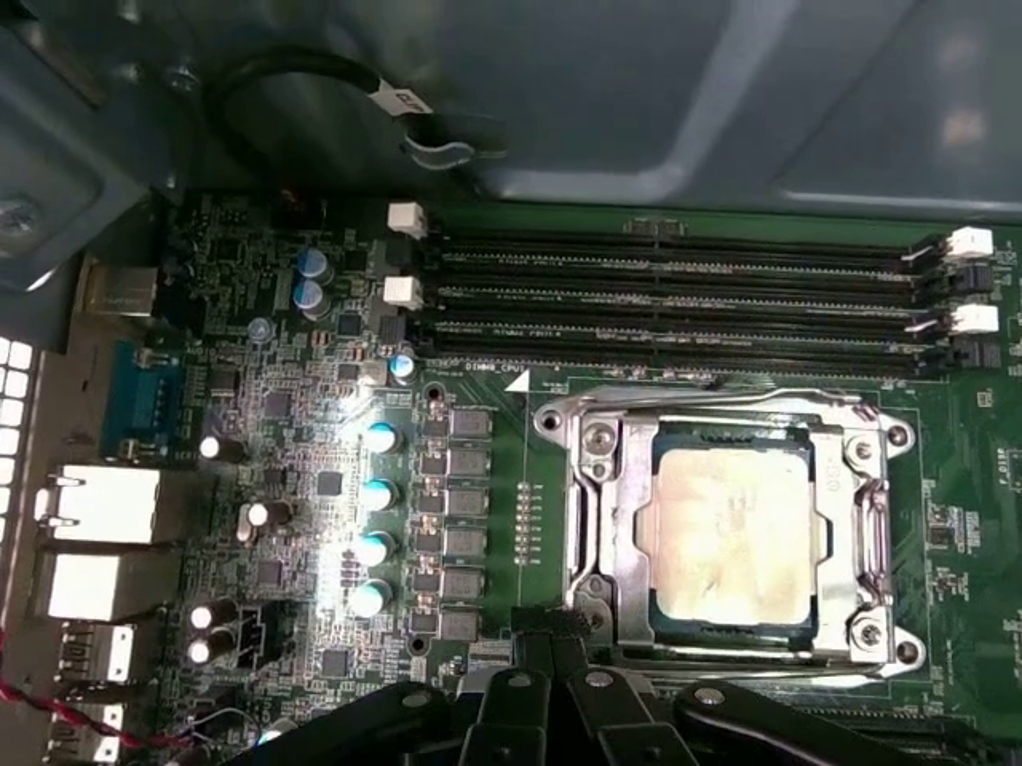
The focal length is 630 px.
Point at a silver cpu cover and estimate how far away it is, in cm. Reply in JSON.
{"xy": [728, 514], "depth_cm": 15.9}
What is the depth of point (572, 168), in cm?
17.5
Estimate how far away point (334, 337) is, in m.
0.176
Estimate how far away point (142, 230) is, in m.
0.167
